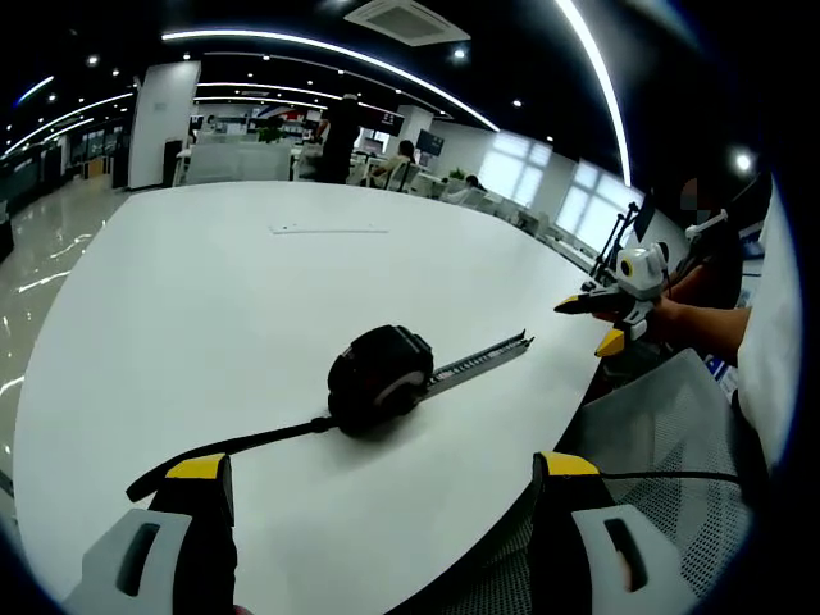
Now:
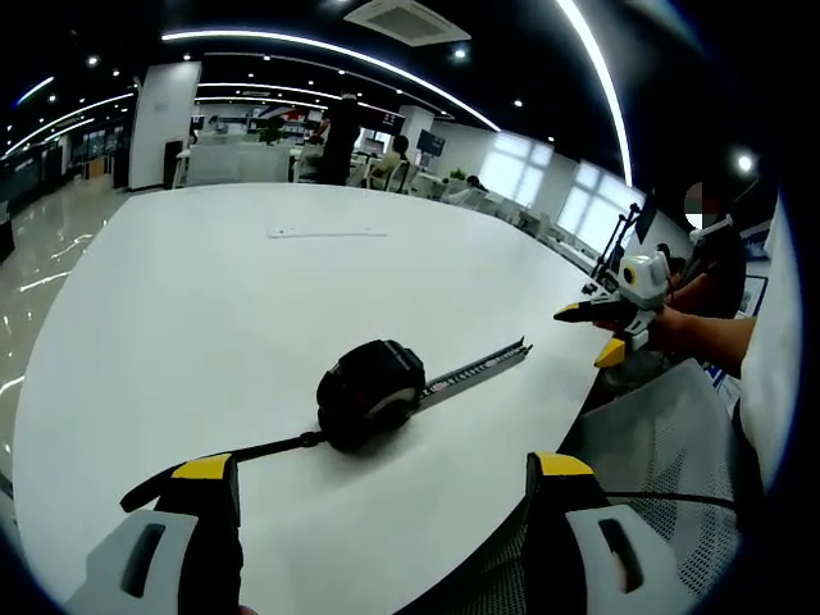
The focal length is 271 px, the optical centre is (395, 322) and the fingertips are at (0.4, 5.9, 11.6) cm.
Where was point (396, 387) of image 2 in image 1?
[406, 371]
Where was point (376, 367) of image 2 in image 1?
[386, 350]
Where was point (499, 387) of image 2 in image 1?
[502, 377]
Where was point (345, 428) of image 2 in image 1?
[354, 414]
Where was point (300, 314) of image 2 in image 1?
[305, 306]
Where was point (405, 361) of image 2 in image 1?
[415, 345]
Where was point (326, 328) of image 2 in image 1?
[331, 319]
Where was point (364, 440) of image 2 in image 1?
[373, 425]
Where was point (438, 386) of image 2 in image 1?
[444, 374]
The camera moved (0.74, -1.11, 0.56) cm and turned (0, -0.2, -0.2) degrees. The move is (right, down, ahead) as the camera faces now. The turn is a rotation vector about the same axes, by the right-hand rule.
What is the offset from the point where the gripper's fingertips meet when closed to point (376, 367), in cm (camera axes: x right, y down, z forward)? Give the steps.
Same point in image 1: (386, 350)
Lens distortion: small
Corrected for the turn = (386, 350) rotated by (0, 0.2, 0.2) degrees = (387, 350)
Shift in y = 350 − 367 = -17 px
Pixels from centre = 350 − 322 = 28 px
Depth = (focal length × move down − pixels from centre × move ahead) / shift = (271 × (-1.11) − 28 × 0.56) / (-17) = (-300.81 − 15.68) / (-17) = -316.49 / (-17) = 18.6 cm
Right of the camera = (x − centre x) × depth / focal length = (376 − 395) × 18.6 / 271 = -1.3 cm
Down from the camera = (y − centre y) × depth / focal length = (367 − 322) × 18.6 / 271 = 3.1 cm
From the fingertips = (right, down, depth) − fingertips = (-1.3, 3.1, 18.6) − (0.4, 5.9, 11.6) = (-1.7, -2.8, 7.0) cm
Would closing now pinch that exact spot? no
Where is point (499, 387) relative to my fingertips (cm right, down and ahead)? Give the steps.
Same point in image 1: (502, 377)
Lens distortion: small
Corrected for the turn = (502, 377) rotated by (0, 0.2, 0.2) degrees = (503, 377)
Shift in y = 377 − 387 = -10 px
Pixels from centre = 377 − 322 = 55 px
Depth = (focal length × move down − pixels from centre × move ahead) / shift = (271 × (-1.11) − 55 × 0.56) / (-10) = (-300.81 − 30.8) / (-10) = -331.61 / (-10) = 33.2 cm
Right of the camera ≈ 13.6 cm
Down from the camera ≈ 8.6 cm
From the fingertips = (right, down, depth) − fingertips = (13.6, 8.6, 33.2) − (0.4, 5.9, 11.6) = (13.2, 2.7, 21.6) cm
Would closing now pinch that exact spot? no
